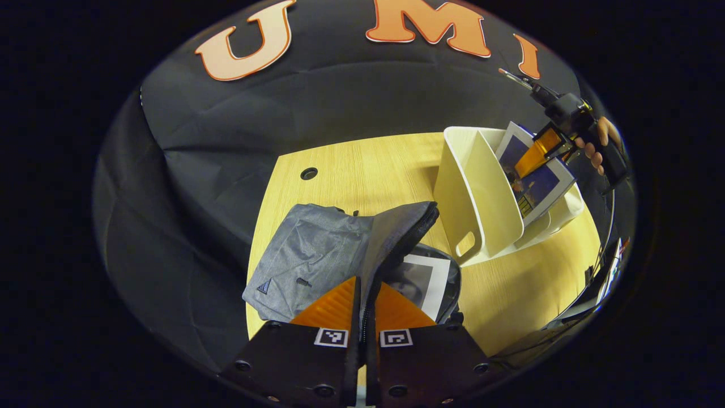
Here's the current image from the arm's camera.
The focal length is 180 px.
* **depth to the wooden table @ x=362, y=170:** 51 cm
* **closer: the spot at pixel x=231, y=226 or the grey schoolbag @ x=308, y=255:** the grey schoolbag @ x=308, y=255
* **the white bookshelf @ x=481, y=192 depth (from camera):** 33 cm
* **the spot at pixel x=217, y=173 distance from lens:** 57 cm
